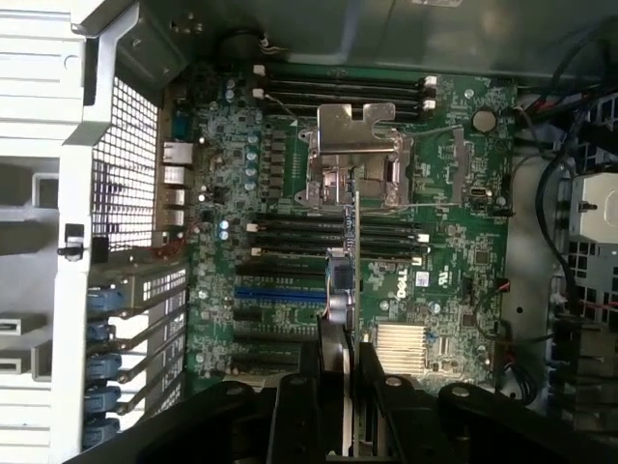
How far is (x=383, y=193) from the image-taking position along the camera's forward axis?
1.101ft

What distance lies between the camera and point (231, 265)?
34.3 cm

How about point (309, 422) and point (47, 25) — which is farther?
point (47, 25)

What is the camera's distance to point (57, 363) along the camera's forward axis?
193mm

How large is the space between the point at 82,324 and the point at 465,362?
307 millimetres

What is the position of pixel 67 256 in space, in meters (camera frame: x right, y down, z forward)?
(-0.123, 0.010, 0.193)

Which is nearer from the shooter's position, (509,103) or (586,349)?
(586,349)

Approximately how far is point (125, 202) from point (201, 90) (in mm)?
140

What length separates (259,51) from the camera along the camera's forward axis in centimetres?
31.9

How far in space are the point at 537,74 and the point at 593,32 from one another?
0.07m

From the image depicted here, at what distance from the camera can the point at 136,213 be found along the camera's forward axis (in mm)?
272

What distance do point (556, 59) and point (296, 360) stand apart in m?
0.33

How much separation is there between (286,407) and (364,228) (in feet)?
0.84

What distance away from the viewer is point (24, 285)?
35.9 cm

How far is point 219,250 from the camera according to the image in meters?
0.34

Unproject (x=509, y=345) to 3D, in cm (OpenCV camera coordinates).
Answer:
(18.5, 10.1, 34.8)

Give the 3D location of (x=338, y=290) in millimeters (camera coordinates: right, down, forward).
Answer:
(12, 21, 149)

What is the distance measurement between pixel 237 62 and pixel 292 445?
1.087ft

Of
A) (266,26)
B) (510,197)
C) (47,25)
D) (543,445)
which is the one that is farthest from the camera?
(47,25)

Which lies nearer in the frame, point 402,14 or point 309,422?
point 309,422

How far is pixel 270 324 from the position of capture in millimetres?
345

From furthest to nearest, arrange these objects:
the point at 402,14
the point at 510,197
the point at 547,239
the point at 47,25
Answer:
the point at 47,25
the point at 510,197
the point at 547,239
the point at 402,14

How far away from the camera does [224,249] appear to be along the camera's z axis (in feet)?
1.12
